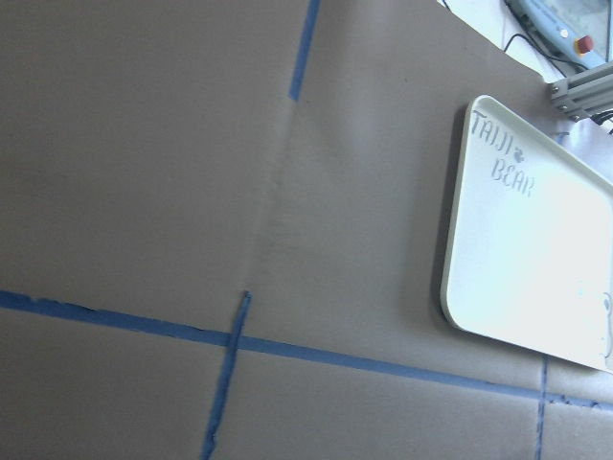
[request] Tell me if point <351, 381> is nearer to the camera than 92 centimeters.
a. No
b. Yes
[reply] b. Yes
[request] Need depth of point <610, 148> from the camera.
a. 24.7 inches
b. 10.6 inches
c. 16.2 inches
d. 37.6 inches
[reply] a. 24.7 inches
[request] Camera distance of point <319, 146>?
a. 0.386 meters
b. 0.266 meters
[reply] a. 0.386 meters
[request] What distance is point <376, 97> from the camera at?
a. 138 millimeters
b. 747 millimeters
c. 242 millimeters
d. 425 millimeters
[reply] d. 425 millimeters
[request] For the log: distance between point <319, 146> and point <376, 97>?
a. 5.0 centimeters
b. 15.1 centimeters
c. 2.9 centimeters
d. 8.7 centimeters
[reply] d. 8.7 centimeters
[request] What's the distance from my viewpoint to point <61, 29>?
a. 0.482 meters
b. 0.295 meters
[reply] b. 0.295 meters
